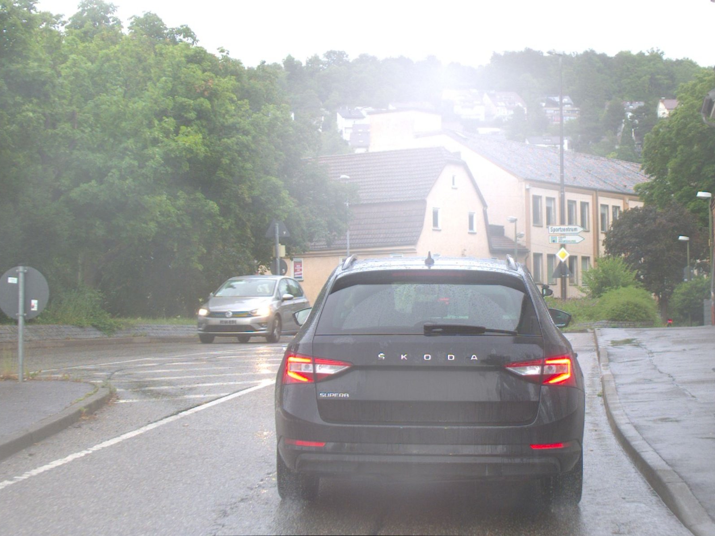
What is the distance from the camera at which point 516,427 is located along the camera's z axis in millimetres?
7702

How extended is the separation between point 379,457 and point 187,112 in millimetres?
33343

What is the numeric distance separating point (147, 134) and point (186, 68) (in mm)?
7599

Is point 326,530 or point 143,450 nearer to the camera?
point 326,530

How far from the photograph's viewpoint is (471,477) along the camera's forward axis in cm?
774

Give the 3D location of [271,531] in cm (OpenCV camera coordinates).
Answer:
(-44, 134, 783)

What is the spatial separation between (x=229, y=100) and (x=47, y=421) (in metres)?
30.7

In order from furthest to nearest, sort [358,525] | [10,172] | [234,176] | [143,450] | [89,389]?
[234,176], [10,172], [89,389], [143,450], [358,525]

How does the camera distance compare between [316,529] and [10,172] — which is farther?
[10,172]

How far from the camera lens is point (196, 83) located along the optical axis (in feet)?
134

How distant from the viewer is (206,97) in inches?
1591

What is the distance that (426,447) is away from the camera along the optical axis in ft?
25.4

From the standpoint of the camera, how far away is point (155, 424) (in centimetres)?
1314

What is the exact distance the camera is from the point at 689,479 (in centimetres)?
953

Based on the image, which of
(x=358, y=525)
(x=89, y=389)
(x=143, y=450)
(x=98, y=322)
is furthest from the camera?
(x=98, y=322)

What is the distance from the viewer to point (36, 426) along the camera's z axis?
38.6ft

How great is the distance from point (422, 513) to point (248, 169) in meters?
36.2

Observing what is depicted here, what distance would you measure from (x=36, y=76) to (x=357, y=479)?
73.2 feet

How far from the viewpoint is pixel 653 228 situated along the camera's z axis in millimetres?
74579

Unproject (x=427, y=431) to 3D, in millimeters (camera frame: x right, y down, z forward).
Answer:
(350, 809, 7632)

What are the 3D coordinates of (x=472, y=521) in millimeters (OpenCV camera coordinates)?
(580, 1278, 7771)

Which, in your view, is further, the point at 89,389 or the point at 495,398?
the point at 89,389

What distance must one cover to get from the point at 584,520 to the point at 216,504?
2.25 m
